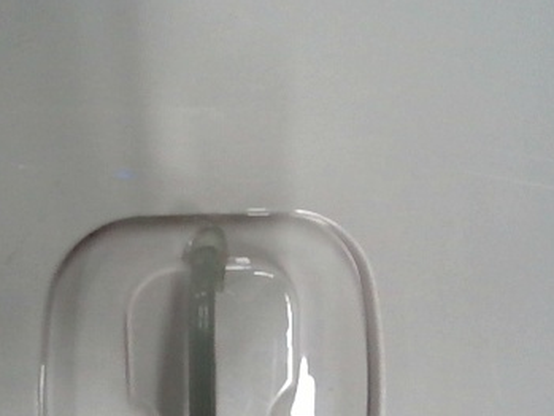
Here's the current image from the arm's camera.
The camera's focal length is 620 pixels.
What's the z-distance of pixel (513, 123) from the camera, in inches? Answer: 7.4 in
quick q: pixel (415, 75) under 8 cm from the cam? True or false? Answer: false
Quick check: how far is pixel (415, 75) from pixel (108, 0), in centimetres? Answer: 8.6 cm
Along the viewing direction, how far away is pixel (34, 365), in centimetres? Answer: 16.3 cm
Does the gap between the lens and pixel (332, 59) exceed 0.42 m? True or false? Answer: false
